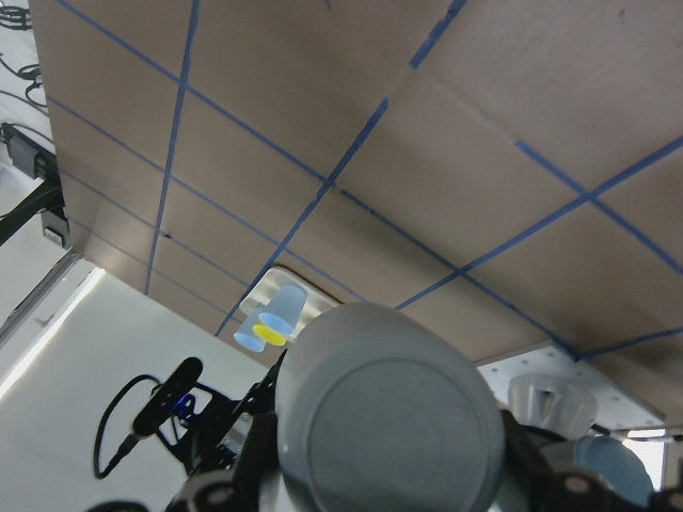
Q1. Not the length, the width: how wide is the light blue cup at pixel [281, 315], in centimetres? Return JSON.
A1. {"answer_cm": 6.3}

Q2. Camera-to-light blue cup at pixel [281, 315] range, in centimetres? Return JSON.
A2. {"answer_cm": 95.9}

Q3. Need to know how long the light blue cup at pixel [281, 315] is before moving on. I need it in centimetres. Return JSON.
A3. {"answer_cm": 10.0}

